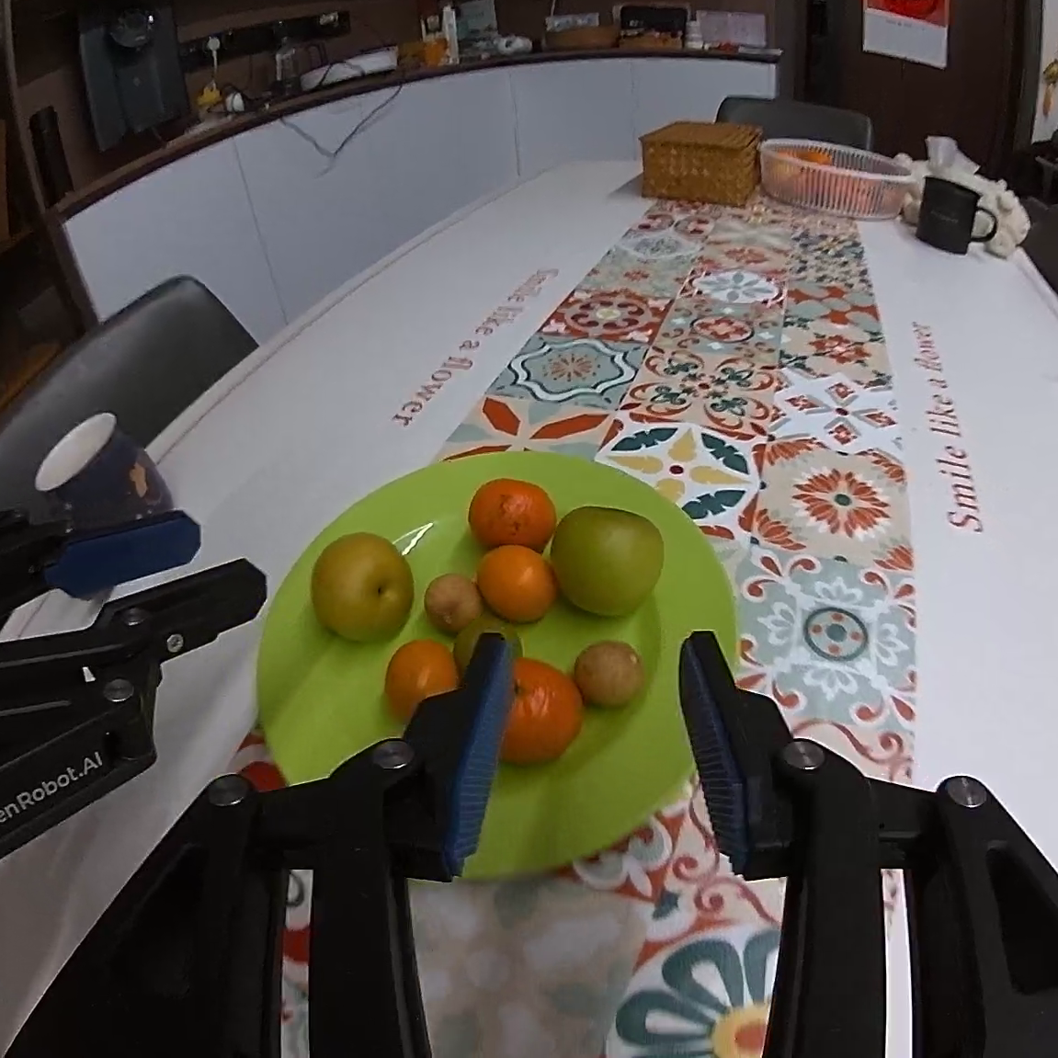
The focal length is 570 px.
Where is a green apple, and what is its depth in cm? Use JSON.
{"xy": [605, 553], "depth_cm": 22.8}
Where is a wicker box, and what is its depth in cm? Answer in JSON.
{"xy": [707, 164], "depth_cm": 69.0}
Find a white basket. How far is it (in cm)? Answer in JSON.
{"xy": [845, 180], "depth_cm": 65.3}
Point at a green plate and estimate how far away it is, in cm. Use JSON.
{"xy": [324, 707], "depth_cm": 21.6}
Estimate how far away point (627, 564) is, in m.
0.228
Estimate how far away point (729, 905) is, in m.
0.163
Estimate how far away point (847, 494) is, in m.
0.306
